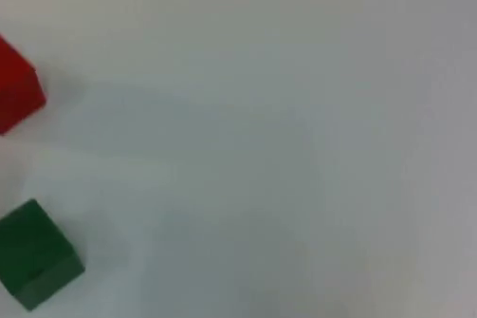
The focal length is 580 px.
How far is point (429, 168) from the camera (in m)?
0.451
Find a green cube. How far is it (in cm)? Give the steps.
Position in the image: (28, 253)
Edge pixels: (3, 217), (57, 291)
Size in the image = sqrt((57 - 3)**2 + (291 - 217)**2) = 92 px
Physical size ~ 6.3 cm
Distance from the camera = focal length * physical size / size in the image = 580 * 6.3 / 92 = 39.7 cm
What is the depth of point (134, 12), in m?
0.525
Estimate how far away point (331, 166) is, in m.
0.452
